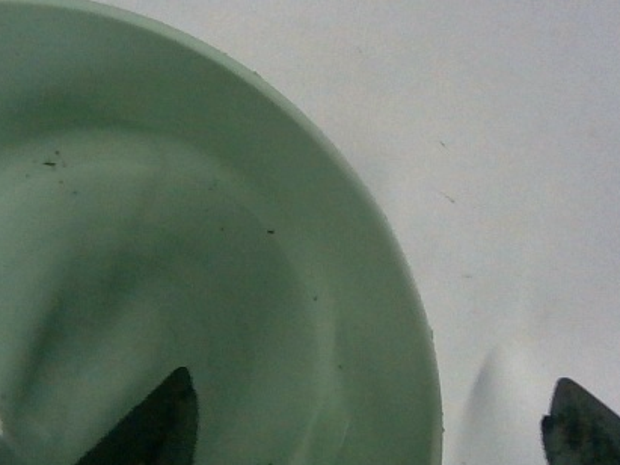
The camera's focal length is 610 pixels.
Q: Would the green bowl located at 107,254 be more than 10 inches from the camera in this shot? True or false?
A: false
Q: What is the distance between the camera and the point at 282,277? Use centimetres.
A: around 12.2 centimetres
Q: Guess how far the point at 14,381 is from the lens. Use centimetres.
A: around 12.8 centimetres
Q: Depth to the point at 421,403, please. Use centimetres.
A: around 9.5 centimetres
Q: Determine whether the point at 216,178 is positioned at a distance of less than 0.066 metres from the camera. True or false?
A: false
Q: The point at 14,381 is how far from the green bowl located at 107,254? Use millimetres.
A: around 34 millimetres
